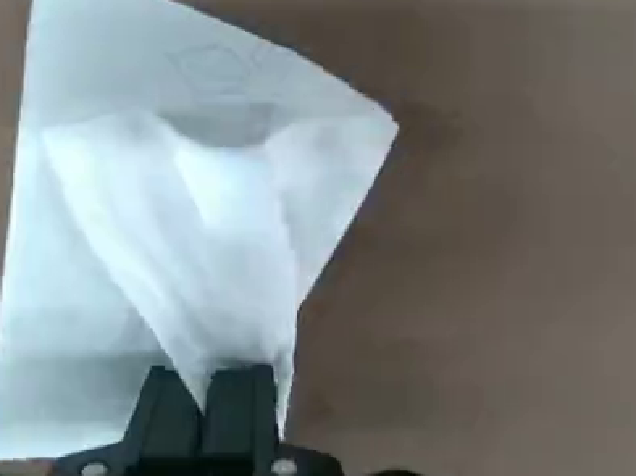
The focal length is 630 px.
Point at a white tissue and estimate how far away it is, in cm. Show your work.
Pixel: (197, 165)
Opposite edges: (12, 205), (338, 242)
Apparent span = √((338 − 12)² + (242 − 205)²) = 328 px
Physical span ≈ 8.2 cm
Depth = focal length × physical span ÷ apparent span = 630 × 8.2 ÷ 328 = 15.8 cm
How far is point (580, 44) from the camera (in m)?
0.127
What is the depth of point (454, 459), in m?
0.171
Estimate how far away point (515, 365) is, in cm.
15.7
